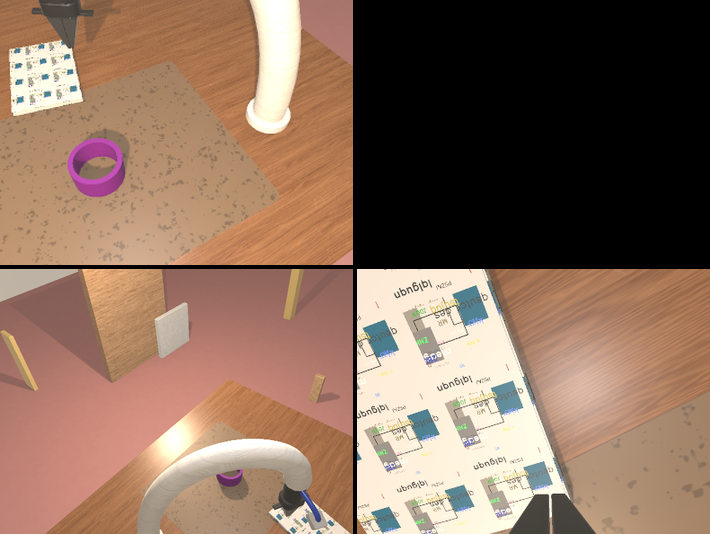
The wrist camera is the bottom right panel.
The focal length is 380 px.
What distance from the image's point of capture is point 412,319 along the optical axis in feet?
0.715

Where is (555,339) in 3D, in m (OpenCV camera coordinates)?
(0.013, -0.036, 0.228)

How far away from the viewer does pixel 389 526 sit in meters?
0.264

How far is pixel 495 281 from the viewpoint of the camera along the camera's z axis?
0.721 feet

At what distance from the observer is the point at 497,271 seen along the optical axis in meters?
0.218

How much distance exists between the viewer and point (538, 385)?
0.779ft

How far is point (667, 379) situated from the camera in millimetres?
231

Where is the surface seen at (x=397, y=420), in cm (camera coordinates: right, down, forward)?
(-8.3, 1.2, 23.8)

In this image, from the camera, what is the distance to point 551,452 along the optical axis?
0.240 m

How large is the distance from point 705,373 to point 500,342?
12.4 centimetres

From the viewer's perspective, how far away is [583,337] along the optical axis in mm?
227

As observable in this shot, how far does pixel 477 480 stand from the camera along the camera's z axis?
0.248m

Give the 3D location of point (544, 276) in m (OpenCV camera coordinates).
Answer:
(0.006, -0.069, 0.217)
